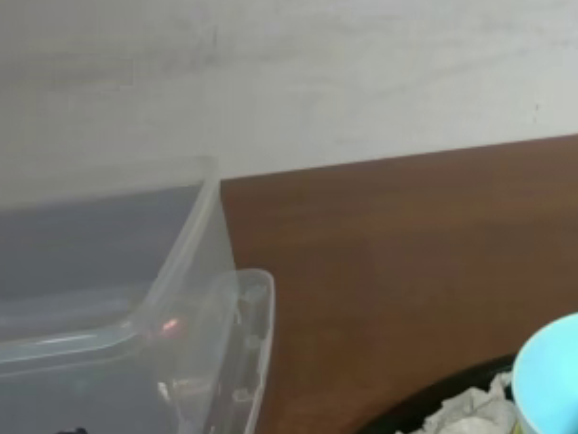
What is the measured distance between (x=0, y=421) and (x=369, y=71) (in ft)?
1.385

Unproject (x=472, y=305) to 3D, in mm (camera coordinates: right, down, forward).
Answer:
(120, 58, 388)

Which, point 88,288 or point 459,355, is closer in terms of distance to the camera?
point 459,355

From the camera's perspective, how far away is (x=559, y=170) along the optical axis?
524 mm

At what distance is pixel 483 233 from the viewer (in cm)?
46.0

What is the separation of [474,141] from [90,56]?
372 mm

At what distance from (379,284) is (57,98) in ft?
1.263

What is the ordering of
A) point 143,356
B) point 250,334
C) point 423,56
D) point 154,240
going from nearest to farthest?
point 143,356
point 250,334
point 154,240
point 423,56

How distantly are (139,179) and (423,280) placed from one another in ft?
0.658

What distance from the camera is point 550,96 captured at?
1.875 ft

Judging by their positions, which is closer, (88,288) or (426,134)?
(88,288)

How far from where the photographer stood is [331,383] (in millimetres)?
356

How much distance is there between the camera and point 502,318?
36.9cm

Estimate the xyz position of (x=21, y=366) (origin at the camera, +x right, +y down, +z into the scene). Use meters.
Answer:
(-0.105, 0.061, 0.270)

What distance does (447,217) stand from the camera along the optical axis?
19.40 inches

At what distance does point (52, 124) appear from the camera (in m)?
0.658

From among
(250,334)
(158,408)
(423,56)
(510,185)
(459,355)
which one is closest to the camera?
(158,408)

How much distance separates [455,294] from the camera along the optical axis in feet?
1.321

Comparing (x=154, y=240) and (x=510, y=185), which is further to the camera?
(x=510, y=185)

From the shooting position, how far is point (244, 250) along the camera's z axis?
0.520 m

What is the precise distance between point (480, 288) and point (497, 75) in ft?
0.849

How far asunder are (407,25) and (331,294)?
10.72 inches

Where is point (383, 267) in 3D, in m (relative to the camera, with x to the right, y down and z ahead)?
(0.070, 0.037, 0.451)
